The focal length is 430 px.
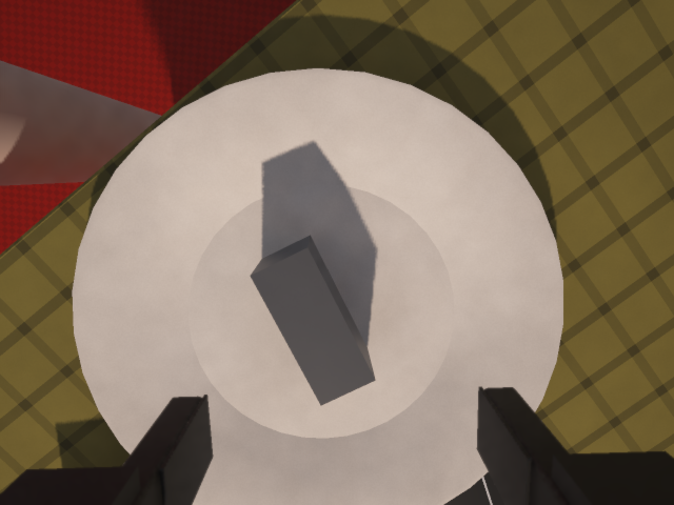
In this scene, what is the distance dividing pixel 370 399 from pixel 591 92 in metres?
0.212

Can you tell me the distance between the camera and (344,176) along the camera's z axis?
0.767ft

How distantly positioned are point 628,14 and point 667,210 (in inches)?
4.32

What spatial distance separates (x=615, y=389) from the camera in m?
0.269

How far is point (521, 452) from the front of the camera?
74 millimetres

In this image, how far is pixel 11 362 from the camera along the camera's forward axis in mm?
254

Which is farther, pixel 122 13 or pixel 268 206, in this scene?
pixel 122 13

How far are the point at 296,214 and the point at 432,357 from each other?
4.55 inches

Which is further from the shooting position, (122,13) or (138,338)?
(122,13)

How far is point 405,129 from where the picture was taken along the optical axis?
0.727 ft

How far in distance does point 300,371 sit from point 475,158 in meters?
0.154

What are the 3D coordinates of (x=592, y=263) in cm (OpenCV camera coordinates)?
(14.9, 0.6, 25.3)

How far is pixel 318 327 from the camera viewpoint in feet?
0.685

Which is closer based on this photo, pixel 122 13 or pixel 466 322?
pixel 466 322

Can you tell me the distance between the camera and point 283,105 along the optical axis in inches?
8.53

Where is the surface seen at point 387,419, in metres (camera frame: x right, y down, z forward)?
(0.030, 0.101, 0.263)

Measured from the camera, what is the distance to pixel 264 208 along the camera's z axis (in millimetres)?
237
